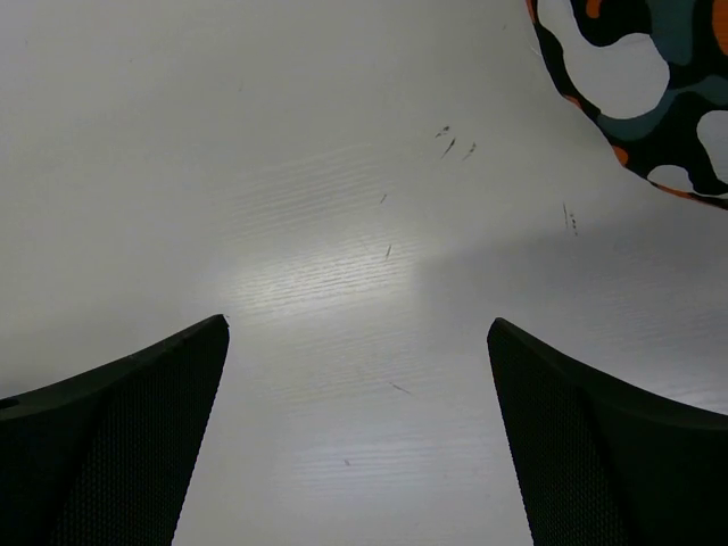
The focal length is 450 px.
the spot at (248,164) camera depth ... 0.335 metres
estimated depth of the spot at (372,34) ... 0.301 metres
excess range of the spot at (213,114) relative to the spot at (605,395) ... 0.255 metres
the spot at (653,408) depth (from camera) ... 0.076 metres
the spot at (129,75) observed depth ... 0.356 metres
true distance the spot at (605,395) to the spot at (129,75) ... 0.407 metres
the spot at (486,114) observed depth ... 0.287 metres
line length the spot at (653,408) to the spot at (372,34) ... 0.296 metres
